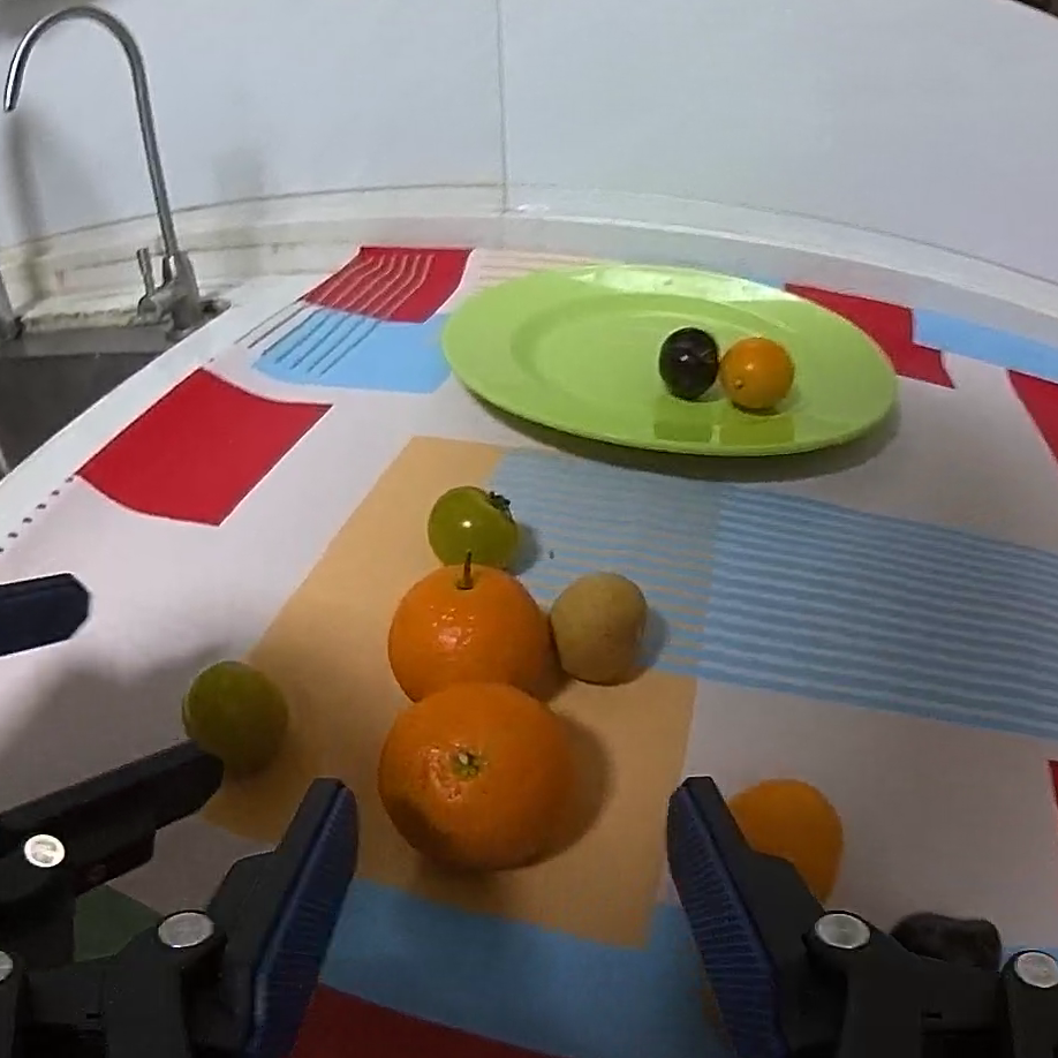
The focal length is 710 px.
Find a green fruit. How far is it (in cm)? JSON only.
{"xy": [469, 524], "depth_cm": 20.8}
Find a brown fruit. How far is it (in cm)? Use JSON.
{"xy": [601, 627], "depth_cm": 17.7}
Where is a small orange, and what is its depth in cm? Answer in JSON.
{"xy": [791, 828], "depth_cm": 12.7}
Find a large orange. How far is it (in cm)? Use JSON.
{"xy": [476, 775], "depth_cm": 13.4}
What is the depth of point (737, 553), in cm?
22.8
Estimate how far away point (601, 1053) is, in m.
0.120
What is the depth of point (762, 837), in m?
0.127
